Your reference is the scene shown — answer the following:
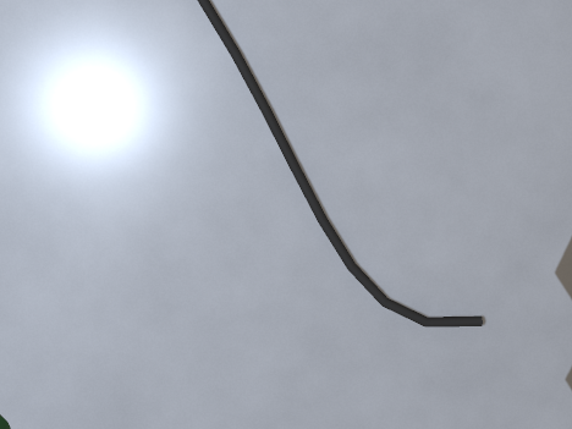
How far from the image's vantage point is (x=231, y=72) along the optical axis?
390 millimetres

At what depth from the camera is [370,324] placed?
0.40 m

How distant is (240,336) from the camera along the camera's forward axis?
40.4cm

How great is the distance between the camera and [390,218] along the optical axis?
0.40 m

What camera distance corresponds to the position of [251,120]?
0.39 metres

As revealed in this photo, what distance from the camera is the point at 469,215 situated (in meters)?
0.39

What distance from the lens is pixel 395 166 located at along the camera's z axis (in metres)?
0.39
